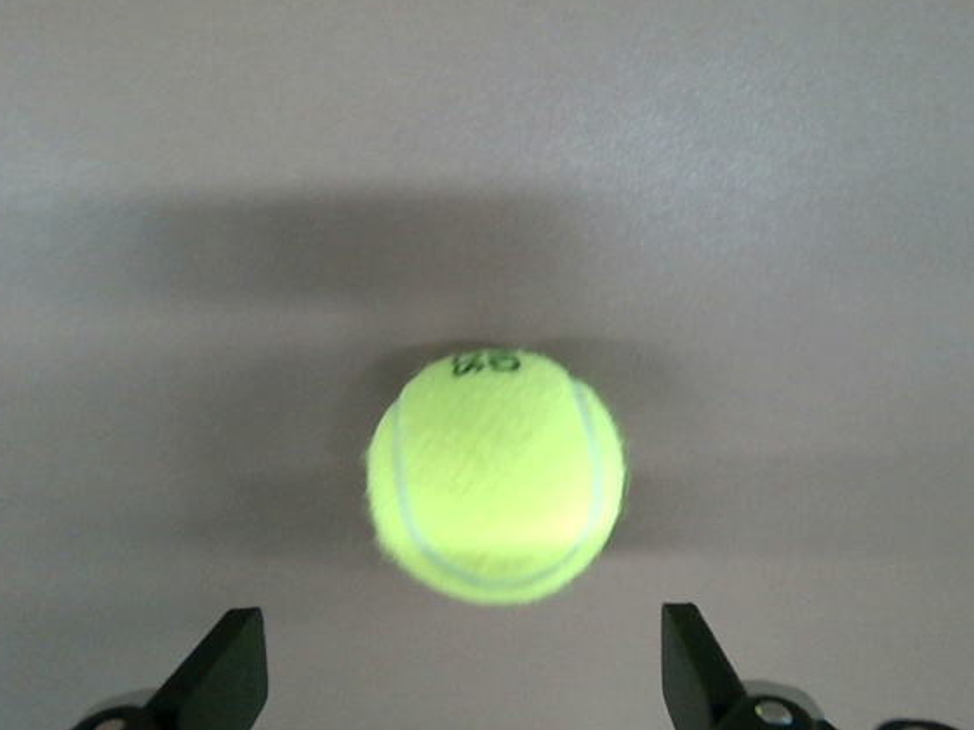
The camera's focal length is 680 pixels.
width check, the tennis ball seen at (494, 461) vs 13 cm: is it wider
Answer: No
